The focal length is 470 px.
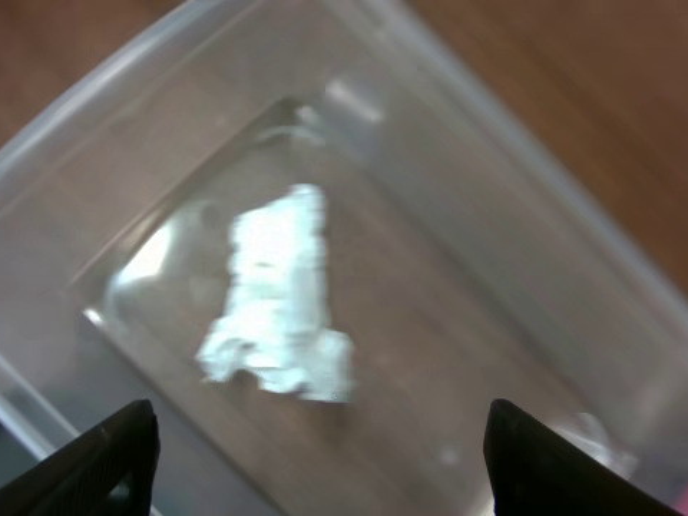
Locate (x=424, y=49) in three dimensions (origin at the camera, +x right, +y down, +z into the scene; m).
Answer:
(0.048, -0.125, 0.280)

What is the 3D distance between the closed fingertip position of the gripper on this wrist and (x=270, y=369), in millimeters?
127

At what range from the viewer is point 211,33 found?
0.253 meters

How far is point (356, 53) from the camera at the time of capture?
0.882 feet

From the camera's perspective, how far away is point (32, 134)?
229 millimetres

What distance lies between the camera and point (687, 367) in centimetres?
28.8

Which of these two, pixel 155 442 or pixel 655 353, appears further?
pixel 655 353

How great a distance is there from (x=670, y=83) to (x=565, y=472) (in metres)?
0.337

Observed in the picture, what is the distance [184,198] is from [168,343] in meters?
0.075

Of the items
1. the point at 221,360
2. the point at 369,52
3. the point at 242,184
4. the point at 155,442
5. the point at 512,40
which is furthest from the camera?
the point at 512,40

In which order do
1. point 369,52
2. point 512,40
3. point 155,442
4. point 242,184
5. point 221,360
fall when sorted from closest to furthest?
point 155,442
point 221,360
point 242,184
point 369,52
point 512,40

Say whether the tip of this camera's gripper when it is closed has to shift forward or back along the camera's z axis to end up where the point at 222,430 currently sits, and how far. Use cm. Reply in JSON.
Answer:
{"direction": "forward", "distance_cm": 13.7}

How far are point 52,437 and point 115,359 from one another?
0.047 meters

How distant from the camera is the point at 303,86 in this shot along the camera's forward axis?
0.853 ft

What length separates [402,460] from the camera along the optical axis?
24.7cm

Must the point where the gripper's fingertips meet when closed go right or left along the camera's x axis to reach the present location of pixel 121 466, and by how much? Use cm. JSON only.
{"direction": "left", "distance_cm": 3.3}

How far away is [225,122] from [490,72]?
0.164m

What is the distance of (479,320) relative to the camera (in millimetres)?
264

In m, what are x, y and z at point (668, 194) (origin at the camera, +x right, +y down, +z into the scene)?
(0.205, -0.040, 0.300)

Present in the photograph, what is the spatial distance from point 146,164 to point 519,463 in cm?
22.4

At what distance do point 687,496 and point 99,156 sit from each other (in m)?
0.380

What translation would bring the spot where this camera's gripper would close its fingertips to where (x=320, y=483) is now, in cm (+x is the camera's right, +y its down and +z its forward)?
(-0.8, 8.2, 14.3)

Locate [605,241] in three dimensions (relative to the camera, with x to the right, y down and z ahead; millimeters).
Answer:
(159, -10, 288)

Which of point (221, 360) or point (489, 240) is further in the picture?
point (489, 240)

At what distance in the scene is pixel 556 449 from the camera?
7.2 centimetres

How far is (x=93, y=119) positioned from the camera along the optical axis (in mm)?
236

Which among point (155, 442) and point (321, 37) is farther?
point (321, 37)
